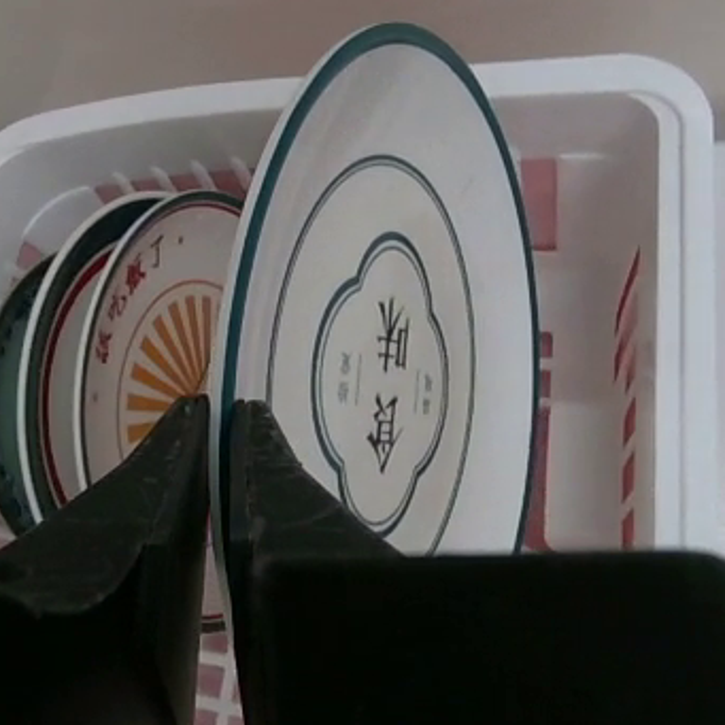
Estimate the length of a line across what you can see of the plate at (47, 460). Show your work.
Real size ≈ 11.6 cm
Opposite edges: (26, 496), (114, 201)
Apparent size = √((114 − 26)² + (496 − 201)²) = 308 px
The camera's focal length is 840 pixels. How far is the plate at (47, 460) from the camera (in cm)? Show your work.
Depth = focal length × real size ÷ apparent size = 840 × 11.6 ÷ 308 = 31.6 cm
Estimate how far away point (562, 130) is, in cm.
31.7
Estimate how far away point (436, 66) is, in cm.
20.2
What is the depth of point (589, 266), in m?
0.390
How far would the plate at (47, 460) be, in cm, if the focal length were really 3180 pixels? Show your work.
Depth = focal length × real size ÷ apparent size = 3180 × 11.6 ÷ 308 = 119.8 cm
